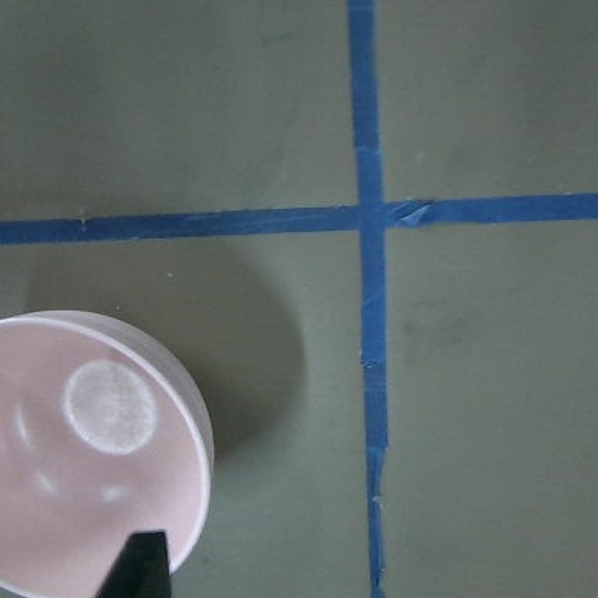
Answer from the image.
Along the approach vector, what's the offset from the TCP to the small pink bowl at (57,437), in m?
0.218

How far to the side of the end effector does the small pink bowl lie, in m?
0.160 left

